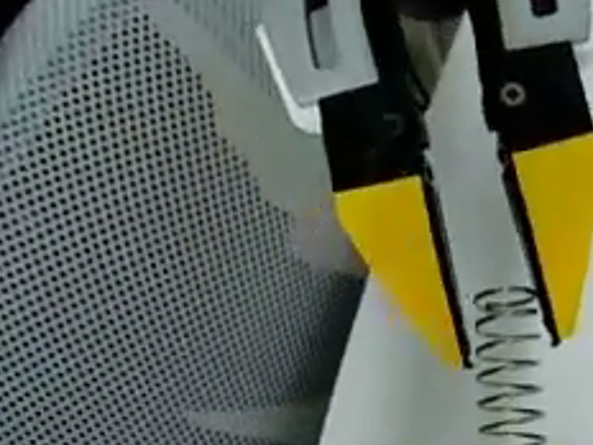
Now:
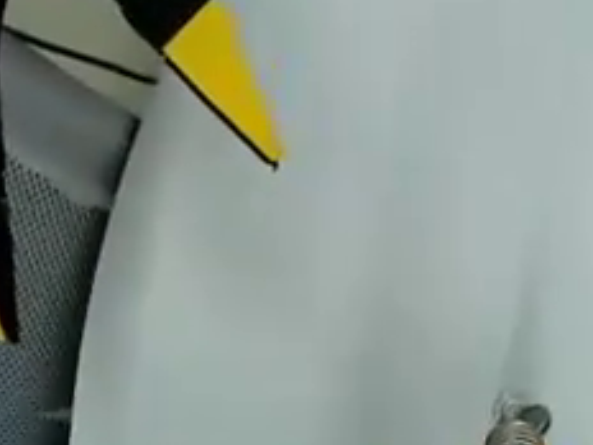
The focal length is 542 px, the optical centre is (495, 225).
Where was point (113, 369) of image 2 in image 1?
[400, 361]
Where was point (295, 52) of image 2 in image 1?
[591, 71]
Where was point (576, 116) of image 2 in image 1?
out of view
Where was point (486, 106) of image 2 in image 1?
out of view
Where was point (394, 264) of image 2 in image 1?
out of view
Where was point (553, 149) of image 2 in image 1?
out of view
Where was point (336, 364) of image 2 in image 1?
out of view
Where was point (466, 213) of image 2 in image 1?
out of view
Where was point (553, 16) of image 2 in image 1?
out of view
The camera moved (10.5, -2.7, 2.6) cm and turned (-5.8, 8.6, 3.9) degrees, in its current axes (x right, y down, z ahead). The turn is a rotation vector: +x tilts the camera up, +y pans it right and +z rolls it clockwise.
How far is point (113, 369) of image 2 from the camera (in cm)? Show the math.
Same point in image 1: (400, 361)
Lens distortion: too large to triangulate
Estimated depth ≈ 20.0 cm
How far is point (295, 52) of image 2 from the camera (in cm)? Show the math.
Same point in image 1: (591, 71)
Lens distortion: too large to triangulate
Estimated depth ≈ 25.4 cm
